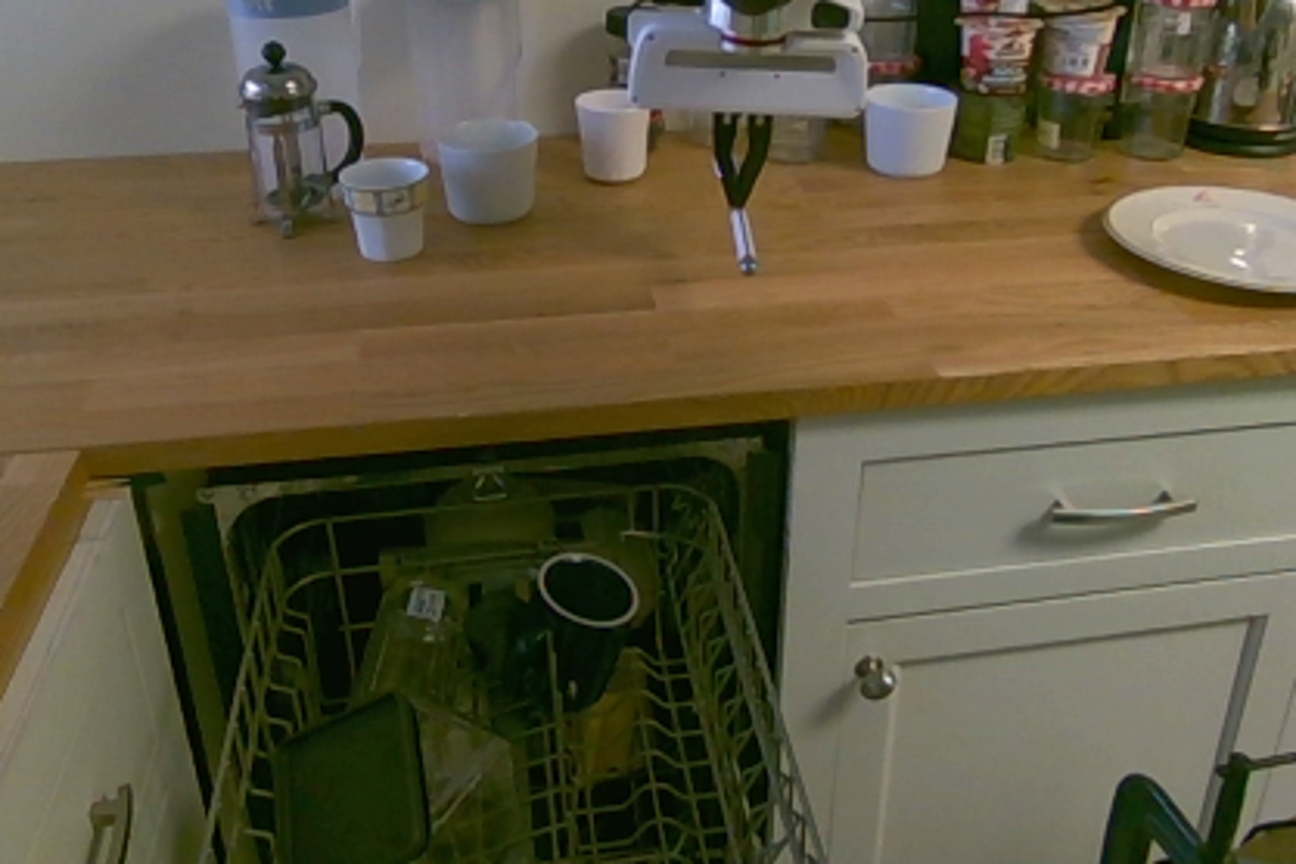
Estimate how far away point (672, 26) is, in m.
1.002
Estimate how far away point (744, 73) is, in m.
1.020
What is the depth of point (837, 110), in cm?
103.5
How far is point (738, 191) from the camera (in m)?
1.097
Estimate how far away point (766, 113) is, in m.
1.046
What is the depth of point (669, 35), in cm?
100.4
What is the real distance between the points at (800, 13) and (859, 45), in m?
0.060
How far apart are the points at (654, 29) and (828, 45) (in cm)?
14.0
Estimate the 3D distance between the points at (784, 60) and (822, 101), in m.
0.047
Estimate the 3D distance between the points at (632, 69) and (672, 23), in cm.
5.1
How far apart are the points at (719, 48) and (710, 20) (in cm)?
2.9
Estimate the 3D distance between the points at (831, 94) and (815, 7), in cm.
8.3
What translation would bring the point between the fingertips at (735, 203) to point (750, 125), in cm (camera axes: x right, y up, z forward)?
0.9, 6.2, -5.1
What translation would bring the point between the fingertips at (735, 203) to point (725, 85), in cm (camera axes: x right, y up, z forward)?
-1.3, 9.3, -7.6
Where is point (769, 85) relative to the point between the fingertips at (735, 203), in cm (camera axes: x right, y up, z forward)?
2.2, 9.2, -7.7
